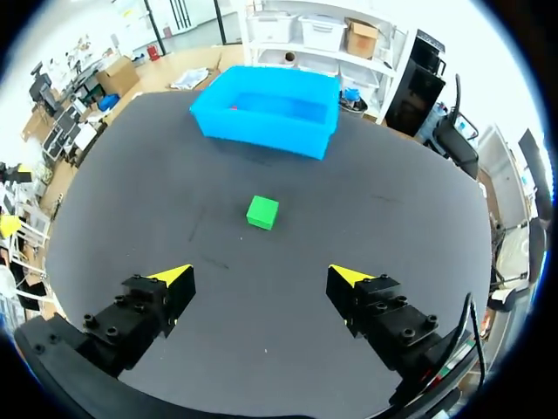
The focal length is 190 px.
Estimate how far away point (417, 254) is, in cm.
20.4
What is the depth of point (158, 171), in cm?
28.5
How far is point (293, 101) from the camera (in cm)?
33.8
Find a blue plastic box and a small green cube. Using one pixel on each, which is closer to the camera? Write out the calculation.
Blue plastic box: at (277, 108), depth ≈ 33.1 cm
Small green cube: at (262, 211), depth ≈ 21.5 cm
Comparison: 21.5 < 33.1
Closer: small green cube
